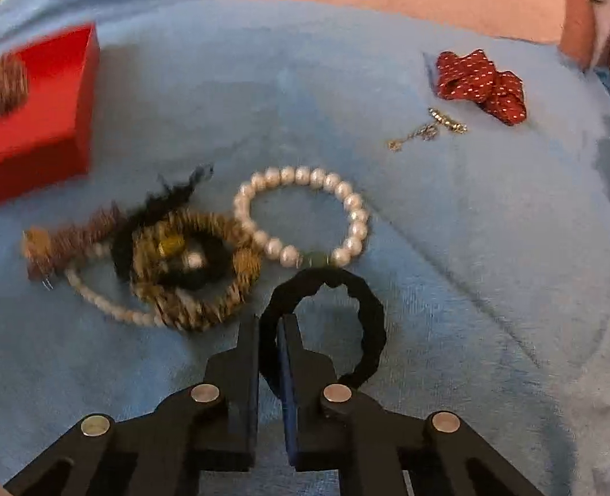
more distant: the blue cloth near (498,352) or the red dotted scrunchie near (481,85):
red dotted scrunchie
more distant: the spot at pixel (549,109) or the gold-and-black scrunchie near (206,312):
spot at pixel (549,109)
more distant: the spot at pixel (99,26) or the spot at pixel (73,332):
spot at pixel (99,26)
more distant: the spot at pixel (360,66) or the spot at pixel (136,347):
spot at pixel (360,66)
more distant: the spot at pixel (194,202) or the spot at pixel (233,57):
spot at pixel (233,57)
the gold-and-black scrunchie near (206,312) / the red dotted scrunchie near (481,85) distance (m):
0.275
